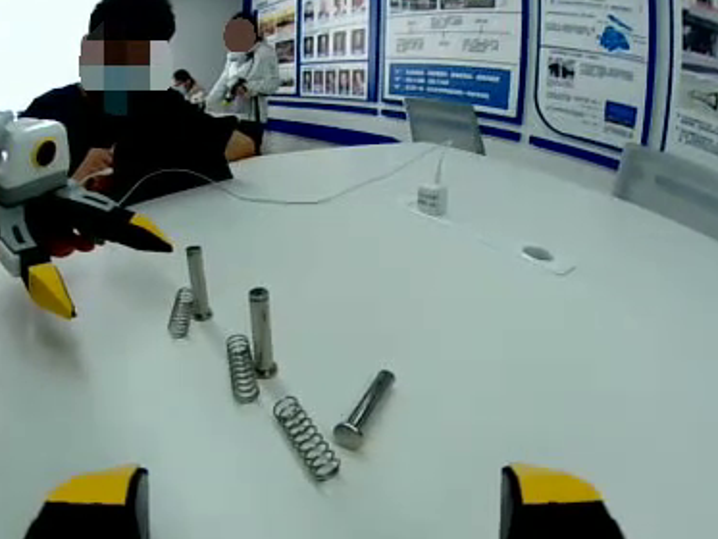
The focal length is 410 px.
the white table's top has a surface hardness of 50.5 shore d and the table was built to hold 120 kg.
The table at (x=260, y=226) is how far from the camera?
0.485 metres.

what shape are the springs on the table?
they're coiled into a helix, like little open tubes.

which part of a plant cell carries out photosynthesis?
the chloroplast carries out photosynthesis.

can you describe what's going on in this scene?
a few metal pins and coil springs are laid out on a big white table, with yellow-tipped grippers around them. people are in the background, and the wall behind is covered in information posters.

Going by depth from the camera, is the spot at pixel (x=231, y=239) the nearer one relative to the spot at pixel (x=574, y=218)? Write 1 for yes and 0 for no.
1

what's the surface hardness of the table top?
the table top's surface hardness is 50.5 shore d.

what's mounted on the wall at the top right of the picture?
posters with blue borders

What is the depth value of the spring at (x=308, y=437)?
0.196 metres.

